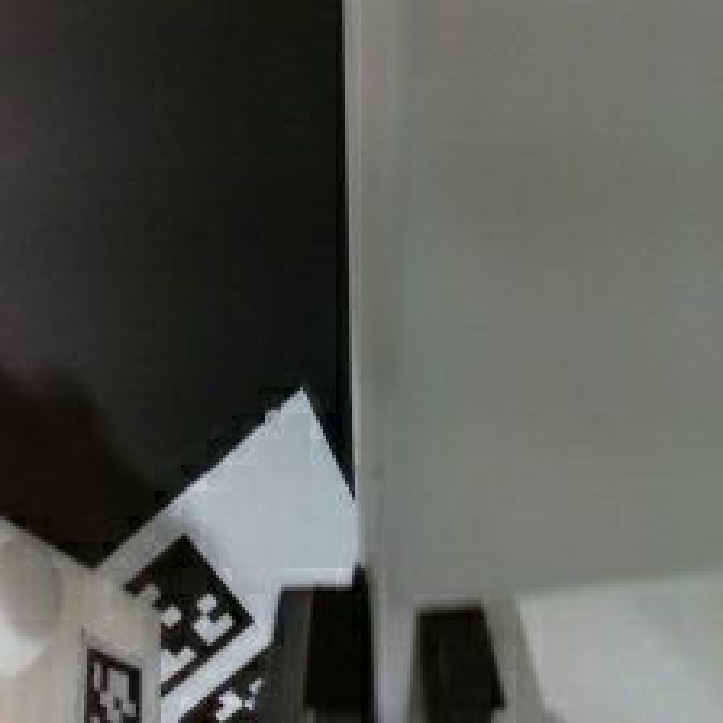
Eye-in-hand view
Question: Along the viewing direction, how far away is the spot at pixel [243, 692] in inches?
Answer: 9.5 in

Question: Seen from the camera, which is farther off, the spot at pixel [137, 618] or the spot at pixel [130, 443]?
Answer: The spot at pixel [137, 618]

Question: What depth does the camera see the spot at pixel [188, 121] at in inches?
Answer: 4.9 in

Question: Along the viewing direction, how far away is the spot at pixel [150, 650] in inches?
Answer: 7.4 in

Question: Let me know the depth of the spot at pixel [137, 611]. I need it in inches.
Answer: 7.4 in

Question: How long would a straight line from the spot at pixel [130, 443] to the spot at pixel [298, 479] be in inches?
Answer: 2.3 in

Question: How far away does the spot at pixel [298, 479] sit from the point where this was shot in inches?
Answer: 7.5 in

